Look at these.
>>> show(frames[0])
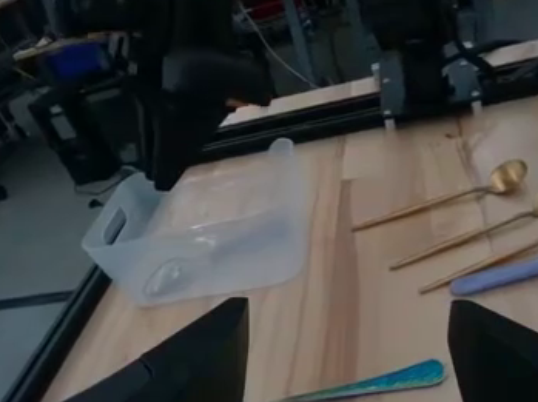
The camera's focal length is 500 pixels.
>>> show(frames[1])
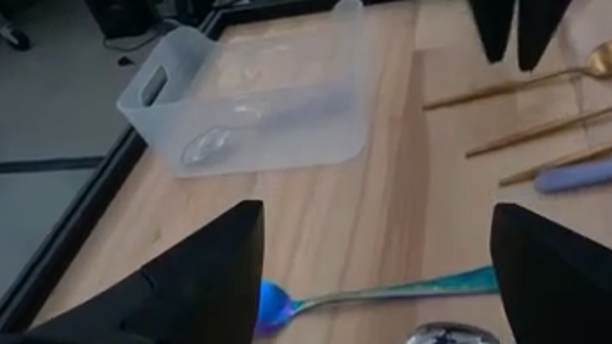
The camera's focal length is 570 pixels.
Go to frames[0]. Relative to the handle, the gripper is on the left.
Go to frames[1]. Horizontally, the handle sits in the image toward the right.
